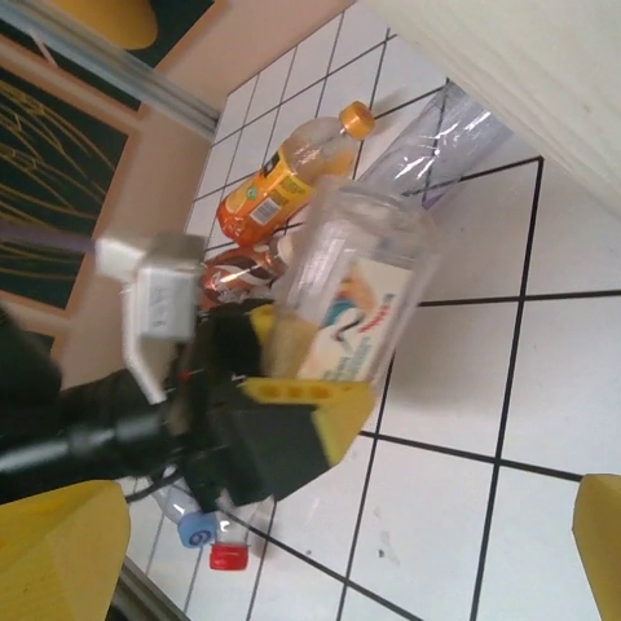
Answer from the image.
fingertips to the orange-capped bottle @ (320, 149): 43.7 cm.
